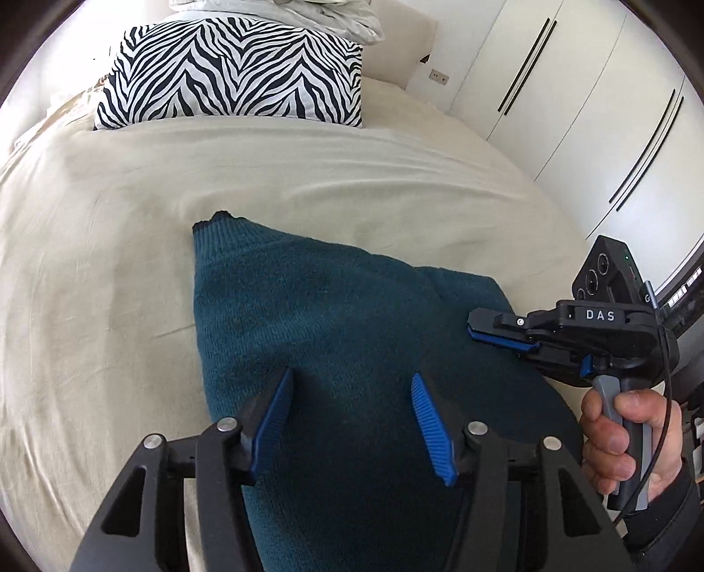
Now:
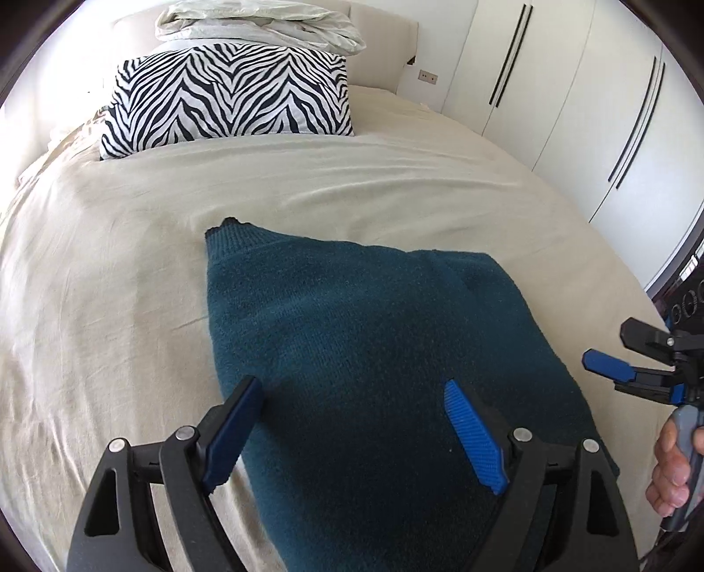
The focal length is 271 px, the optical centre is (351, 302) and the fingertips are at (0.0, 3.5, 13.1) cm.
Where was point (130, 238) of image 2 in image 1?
[112, 221]
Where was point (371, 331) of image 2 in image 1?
[383, 358]
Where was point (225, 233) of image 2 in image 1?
[216, 229]
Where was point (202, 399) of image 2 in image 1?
[186, 424]
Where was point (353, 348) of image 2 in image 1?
[363, 378]
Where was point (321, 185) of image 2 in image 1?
[327, 178]
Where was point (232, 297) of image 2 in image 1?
[225, 309]
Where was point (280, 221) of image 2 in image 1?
[281, 215]
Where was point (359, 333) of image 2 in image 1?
[370, 362]
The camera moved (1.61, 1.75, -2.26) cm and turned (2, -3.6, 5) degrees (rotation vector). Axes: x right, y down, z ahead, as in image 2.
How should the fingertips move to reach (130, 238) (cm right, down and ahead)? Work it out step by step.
In image 1: (112, 221)
Lens distortion: too large to triangulate
Depth ≈ 19.8 cm
Right of the camera ≈ -22.1 cm
Down from the camera ≈ -6.5 cm
From the fingertips = (right, down, depth) − fingertips = (-22.1, -6.5, 19.8) − (0.0, 3.5, 13.1) = (-22.1, -10.0, 6.7) cm
Between the fingers? no
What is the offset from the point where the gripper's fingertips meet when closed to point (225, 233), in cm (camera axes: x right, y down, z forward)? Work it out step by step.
In image 1: (216, 229)
Lens distortion: large, but it mostly cancels out here
Corrected for the turn = (216, 229) rotated by (-2, 3.6, -5) degrees = (232, 252)
Disparity in y = 252 − 233 = 19 px
Pixels from centre = 252 − 302 = -50 px
Depth = (focal length × move down − pixels from centre × move ahead) ÷ disparity = (271 × 1.75 − (-50) × (-2.26)) ÷ 19 = (474.25 − 113) ÷ 19 = 361.25 ÷ 19 = 19.0 cm
Right of the camera ≈ -9.8 cm
Down from the camera ≈ -5.4 cm
From the fingertips = (right, down, depth) − fingertips = (-9.8, -5.4, 19.0) − (0.0, 3.5, 13.1) = (-9.8, -8.9, 5.9) cm
Between the fingers? no
